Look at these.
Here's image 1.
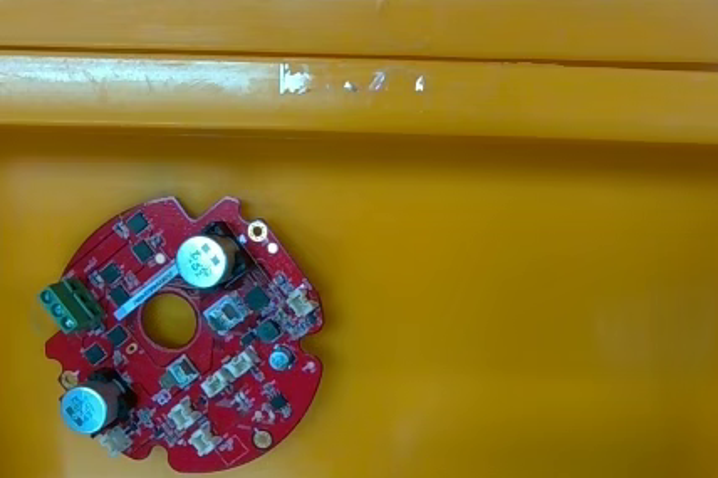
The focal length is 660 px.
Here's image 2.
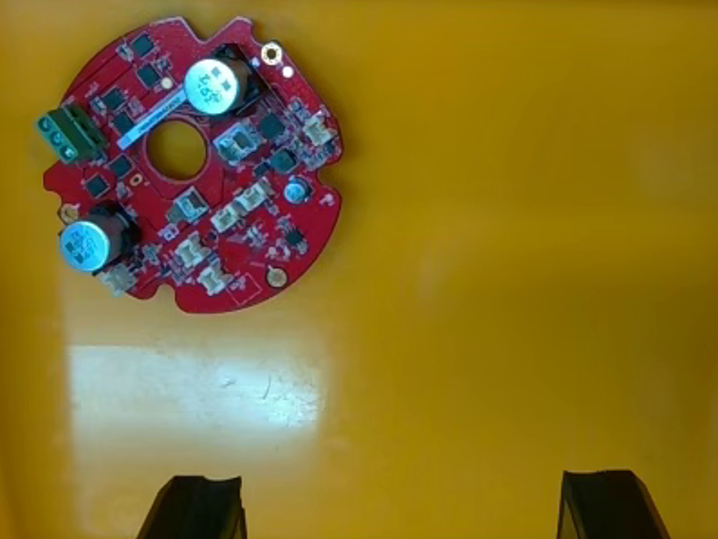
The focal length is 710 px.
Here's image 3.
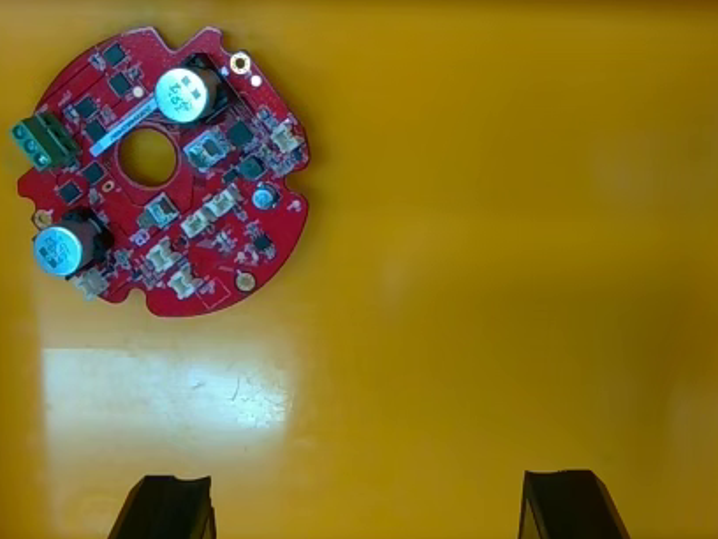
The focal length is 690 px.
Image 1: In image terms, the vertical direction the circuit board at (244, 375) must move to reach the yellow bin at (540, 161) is up.
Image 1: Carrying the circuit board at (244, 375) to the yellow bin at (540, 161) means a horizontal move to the right in the frame.
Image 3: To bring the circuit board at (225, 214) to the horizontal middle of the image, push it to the right.
